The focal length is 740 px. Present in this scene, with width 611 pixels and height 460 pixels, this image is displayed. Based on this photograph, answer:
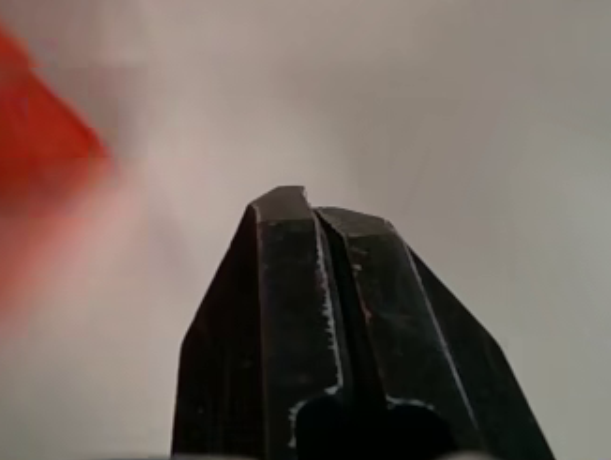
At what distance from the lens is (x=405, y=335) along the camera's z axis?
69 millimetres

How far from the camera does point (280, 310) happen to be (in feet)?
0.227

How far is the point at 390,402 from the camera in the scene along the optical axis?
0.207 feet

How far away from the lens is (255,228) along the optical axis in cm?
8.1

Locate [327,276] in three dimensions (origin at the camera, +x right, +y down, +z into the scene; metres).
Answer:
(0.002, 0.005, 0.074)

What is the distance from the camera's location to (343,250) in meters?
0.078

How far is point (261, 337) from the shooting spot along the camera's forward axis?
0.067 meters

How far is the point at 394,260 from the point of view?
3.02 inches

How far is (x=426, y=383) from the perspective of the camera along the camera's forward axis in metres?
0.065

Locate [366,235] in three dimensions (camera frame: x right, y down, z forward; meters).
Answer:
(0.006, 0.001, 0.080)

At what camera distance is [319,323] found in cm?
6.8
